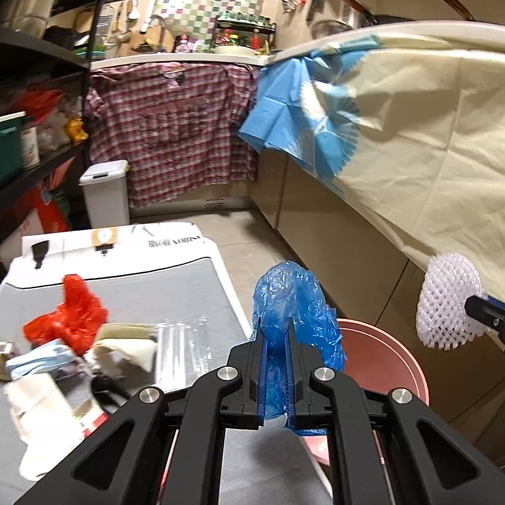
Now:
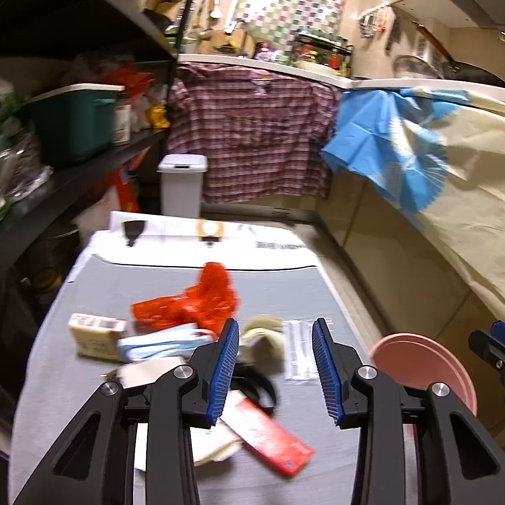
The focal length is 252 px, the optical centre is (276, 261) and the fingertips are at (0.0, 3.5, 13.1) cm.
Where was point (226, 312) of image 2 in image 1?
[90, 324]
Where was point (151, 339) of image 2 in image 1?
[25, 358]
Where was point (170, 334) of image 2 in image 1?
[38, 352]
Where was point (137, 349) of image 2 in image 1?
[17, 369]
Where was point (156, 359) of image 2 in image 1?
[28, 376]
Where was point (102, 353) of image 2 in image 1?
[5, 375]
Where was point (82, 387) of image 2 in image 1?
out of view
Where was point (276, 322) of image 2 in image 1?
[138, 328]
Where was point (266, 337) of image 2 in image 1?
[108, 348]
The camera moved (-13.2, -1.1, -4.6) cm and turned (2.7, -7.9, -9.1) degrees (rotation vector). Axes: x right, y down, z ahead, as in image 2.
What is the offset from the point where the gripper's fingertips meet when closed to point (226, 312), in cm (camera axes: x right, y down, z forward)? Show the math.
Same point in image 1: (90, 324)
Lens distortion: too large to triangulate
Estimated depth ≈ 30.0 cm
Right of the camera ≈ -6.2 cm
Down from the camera ≈ 6.2 cm
Offset = (right, down, depth) − fingertips = (-6.2, 6.2, 30.0) − (0.0, 3.5, 13.1) = (-6.2, 2.7, 16.9) cm
Would the fingertips close on that exact spot? no
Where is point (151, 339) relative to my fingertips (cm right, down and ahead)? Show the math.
Same point in image 1: (25, 358)
Lens distortion: too large to triangulate
Estimated depth ≈ 22.9 cm
Right of the camera ≈ -13.0 cm
Down from the camera ≈ 8.0 cm
Offset = (right, down, depth) − fingertips = (-13.0, 8.0, 22.9) − (0.0, 3.5, 13.1) = (-13.0, 4.5, 9.8) cm
Would the fingertips close on that exact spot? no
